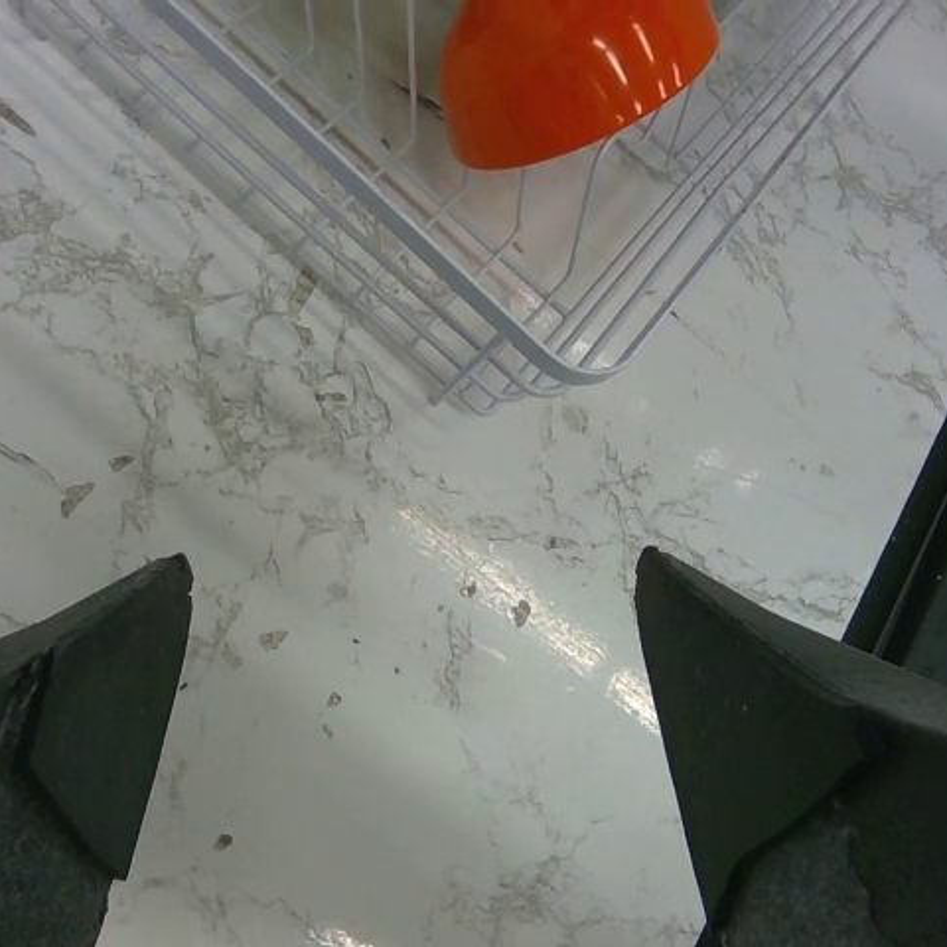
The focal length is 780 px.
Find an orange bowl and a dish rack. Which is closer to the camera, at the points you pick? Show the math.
Orange bowl: at (547, 77), depth ≈ 27.2 cm
Dish rack: at (519, 285), depth ≈ 36.2 cm
Comparison: 27.2 < 36.2
Closer to the camera: orange bowl
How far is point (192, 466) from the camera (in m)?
0.30
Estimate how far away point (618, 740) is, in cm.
32.7
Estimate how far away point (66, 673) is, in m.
0.10
